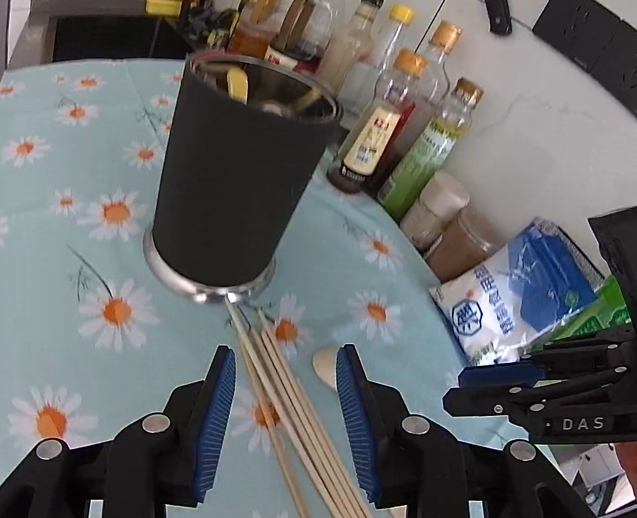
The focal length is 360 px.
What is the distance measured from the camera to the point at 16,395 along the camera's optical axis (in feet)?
0.53

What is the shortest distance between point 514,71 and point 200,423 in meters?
0.47

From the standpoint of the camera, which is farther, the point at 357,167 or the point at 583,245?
the point at 357,167

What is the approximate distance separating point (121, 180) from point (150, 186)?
1.25 inches

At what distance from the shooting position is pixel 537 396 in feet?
0.50

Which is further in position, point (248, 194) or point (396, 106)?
point (396, 106)

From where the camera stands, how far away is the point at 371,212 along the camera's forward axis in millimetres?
466

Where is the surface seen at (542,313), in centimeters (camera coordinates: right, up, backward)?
(24.2, -5.6, -33.5)

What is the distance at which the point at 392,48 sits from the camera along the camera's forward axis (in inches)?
16.76

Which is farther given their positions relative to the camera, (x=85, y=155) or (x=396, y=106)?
(x=396, y=106)

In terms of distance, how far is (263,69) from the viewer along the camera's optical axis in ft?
0.82

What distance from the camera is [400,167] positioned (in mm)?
451

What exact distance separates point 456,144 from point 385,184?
0.11m

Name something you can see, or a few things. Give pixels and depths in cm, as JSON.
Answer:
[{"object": "black utensil holder", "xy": [227, 190], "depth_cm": 21.3}, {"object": "sink", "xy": [109, 36], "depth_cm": 73.3}, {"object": "daisy tablecloth", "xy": [50, 237], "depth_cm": 24.7}, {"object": "white spoon", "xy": [325, 367], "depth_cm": 27.9}]

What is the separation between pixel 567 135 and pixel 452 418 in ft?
1.08

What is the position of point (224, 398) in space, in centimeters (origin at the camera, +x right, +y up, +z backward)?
(-2.8, -4.1, -10.0)

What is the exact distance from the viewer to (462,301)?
0.37m

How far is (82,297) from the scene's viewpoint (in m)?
0.23
